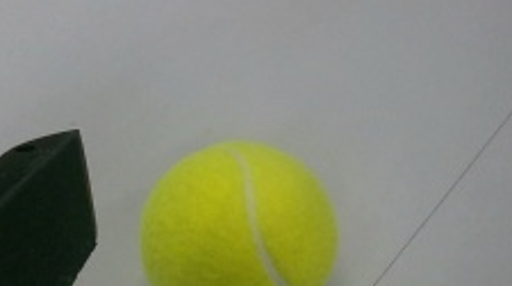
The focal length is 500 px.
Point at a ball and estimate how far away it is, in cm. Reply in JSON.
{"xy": [240, 237], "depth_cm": 14.2}
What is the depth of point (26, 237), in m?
0.074
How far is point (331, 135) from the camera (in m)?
0.233
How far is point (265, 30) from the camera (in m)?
0.257
